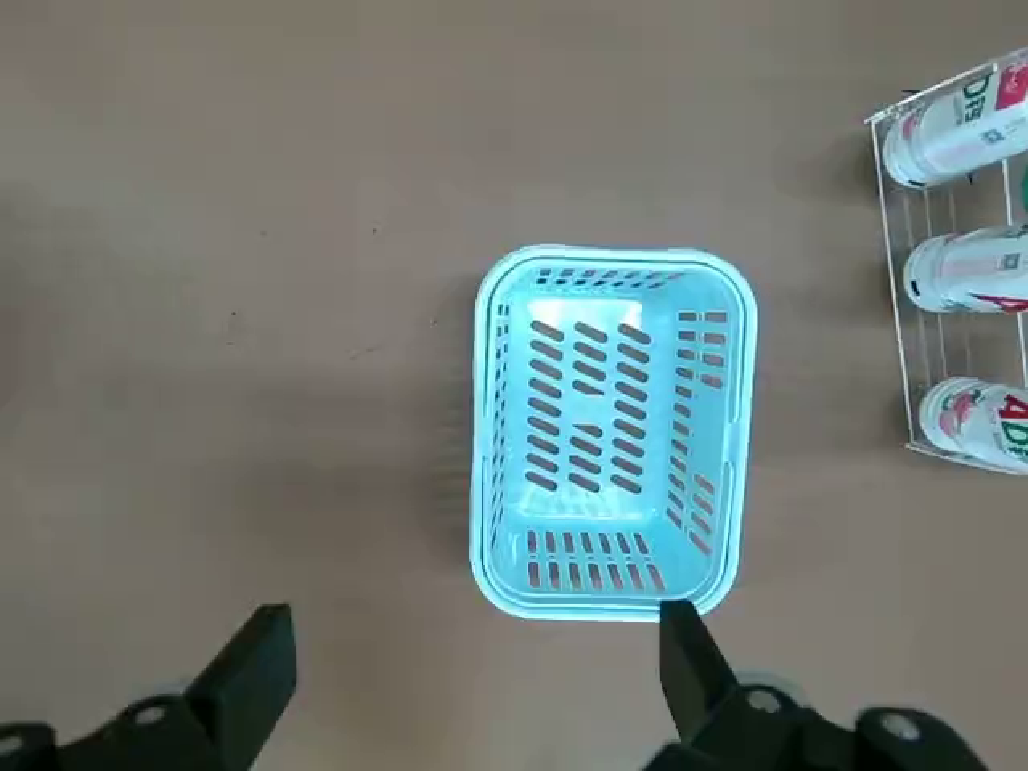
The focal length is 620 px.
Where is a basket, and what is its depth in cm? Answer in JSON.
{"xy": [611, 428], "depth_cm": 59.8}
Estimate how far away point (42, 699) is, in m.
0.619
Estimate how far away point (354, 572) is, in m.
0.612
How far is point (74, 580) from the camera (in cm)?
60.9
